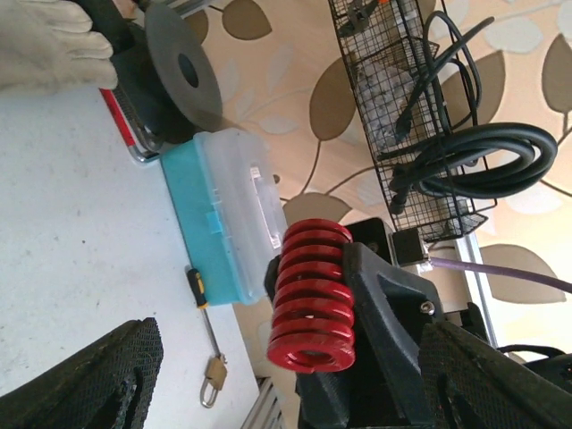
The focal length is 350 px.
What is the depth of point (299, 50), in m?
0.61
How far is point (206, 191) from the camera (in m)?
0.51
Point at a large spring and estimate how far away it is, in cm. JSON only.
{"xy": [313, 319], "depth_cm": 10.4}
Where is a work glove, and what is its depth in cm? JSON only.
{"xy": [50, 51], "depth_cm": 34.9}
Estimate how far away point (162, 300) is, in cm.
45.8
